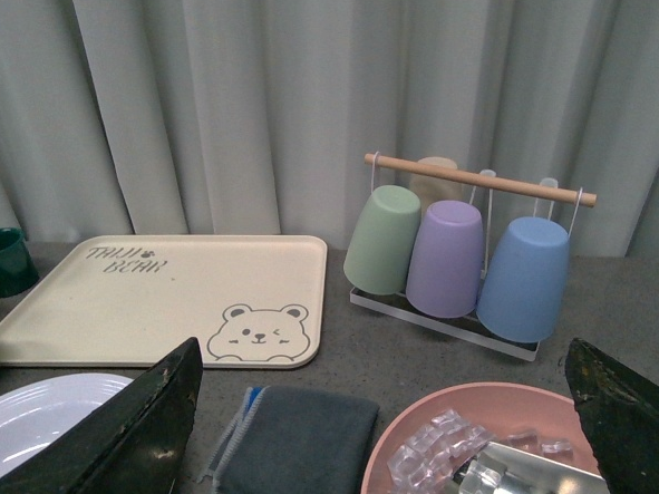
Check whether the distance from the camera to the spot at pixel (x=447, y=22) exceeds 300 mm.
yes
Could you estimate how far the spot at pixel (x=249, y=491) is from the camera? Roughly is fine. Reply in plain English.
The spot at pixel (x=249, y=491) sits about 340 mm away.
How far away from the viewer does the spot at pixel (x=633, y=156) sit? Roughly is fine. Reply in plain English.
I'd say 598 mm.
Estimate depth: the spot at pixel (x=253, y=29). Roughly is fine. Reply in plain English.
About 544 mm.
